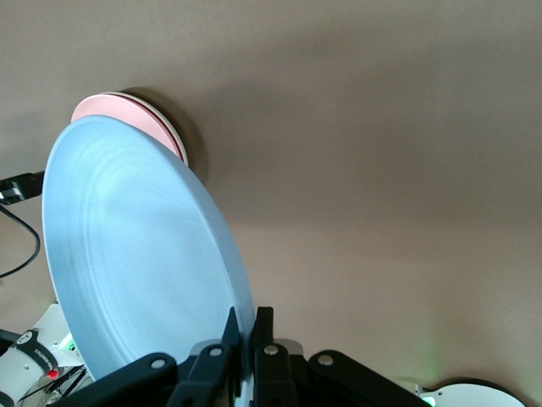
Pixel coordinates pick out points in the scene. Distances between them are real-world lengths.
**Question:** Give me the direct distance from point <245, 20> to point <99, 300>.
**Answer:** 0.332 metres

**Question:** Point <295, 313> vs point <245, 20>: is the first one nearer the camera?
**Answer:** no

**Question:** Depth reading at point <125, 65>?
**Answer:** 0.466 metres

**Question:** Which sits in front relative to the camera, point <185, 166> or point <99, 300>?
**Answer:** point <185, 166>

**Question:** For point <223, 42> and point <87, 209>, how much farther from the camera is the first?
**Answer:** 0.183 metres

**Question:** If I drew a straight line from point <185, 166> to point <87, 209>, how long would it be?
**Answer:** 0.108 metres

